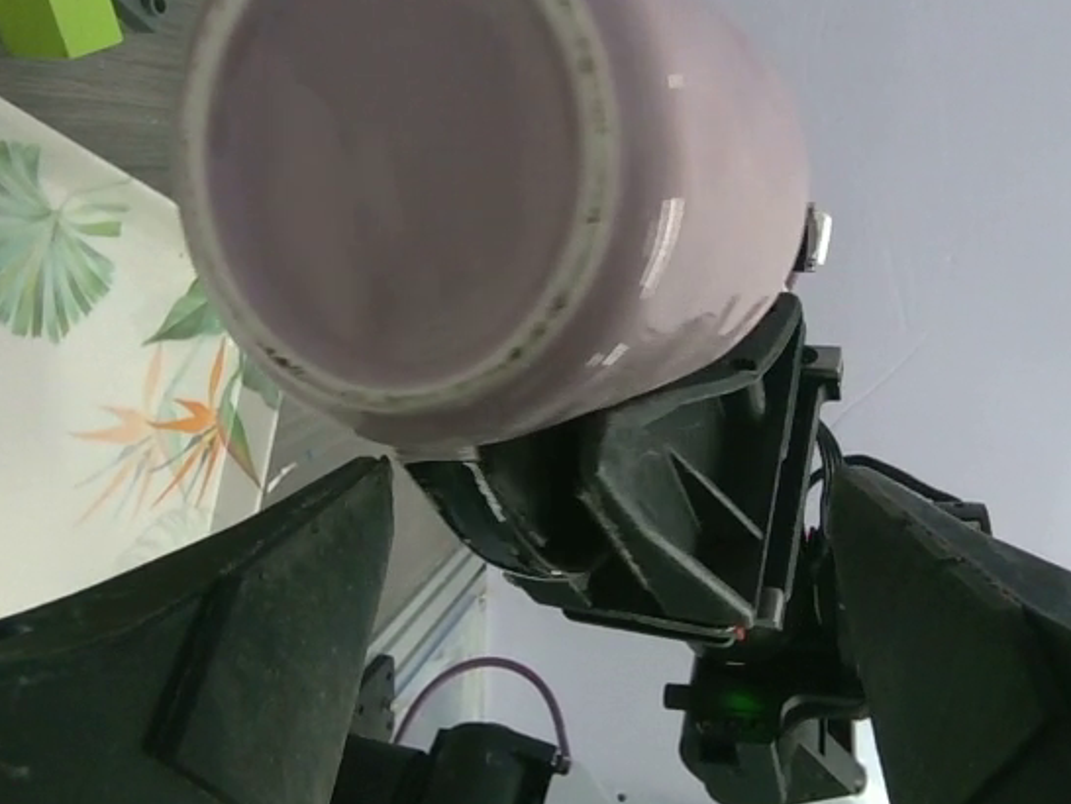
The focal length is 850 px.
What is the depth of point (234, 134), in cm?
12.9
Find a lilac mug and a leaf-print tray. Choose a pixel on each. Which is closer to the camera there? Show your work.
Lilac mug: pixel (493, 161), depth ≈ 11.8 cm
Leaf-print tray: pixel (38, 406), depth ≈ 29.2 cm
Comparison: 11.8 < 29.2
Answer: lilac mug
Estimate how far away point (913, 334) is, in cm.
67.3
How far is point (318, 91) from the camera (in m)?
0.124
